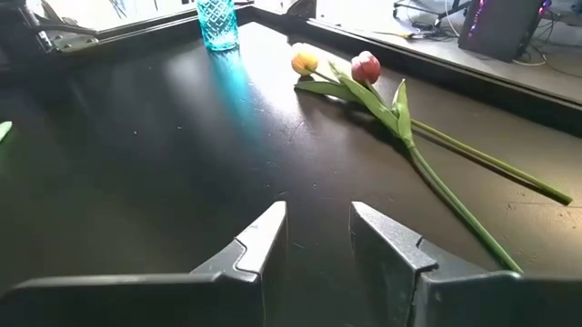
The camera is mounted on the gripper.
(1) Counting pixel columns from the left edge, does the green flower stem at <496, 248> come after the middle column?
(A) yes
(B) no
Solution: (A) yes
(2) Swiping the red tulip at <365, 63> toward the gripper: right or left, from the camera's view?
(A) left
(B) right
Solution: (A) left
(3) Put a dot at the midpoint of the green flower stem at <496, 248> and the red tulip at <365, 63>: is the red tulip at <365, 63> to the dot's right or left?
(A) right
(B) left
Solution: (B) left
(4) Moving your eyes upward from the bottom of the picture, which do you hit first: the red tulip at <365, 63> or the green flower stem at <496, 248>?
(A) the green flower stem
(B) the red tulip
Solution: (A) the green flower stem
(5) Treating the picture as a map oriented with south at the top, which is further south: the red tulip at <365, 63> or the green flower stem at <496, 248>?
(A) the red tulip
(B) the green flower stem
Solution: (A) the red tulip
